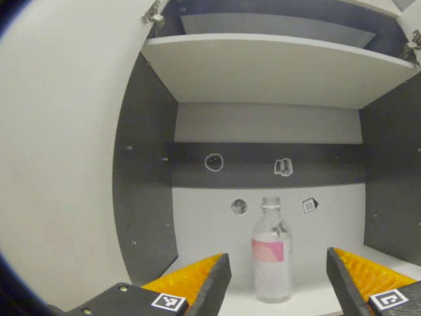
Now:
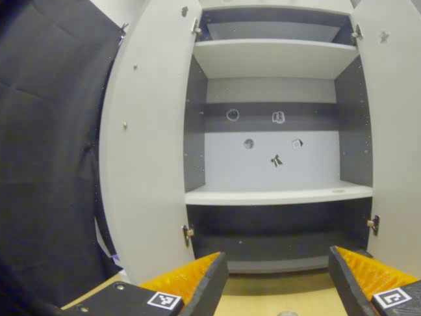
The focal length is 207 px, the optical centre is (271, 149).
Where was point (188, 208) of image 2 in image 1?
hidden
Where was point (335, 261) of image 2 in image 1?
on the gripper
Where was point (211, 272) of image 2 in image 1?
on the gripper
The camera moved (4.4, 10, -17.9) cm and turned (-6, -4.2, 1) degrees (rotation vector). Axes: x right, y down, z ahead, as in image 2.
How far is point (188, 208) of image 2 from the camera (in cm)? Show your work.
In image 1: hidden, so can't triangulate
Estimated depth ≈ 48.8 cm
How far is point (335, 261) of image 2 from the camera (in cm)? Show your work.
In image 1: it moves with the camera, so can't triangulate
Estimated depth ≈ 12.5 cm
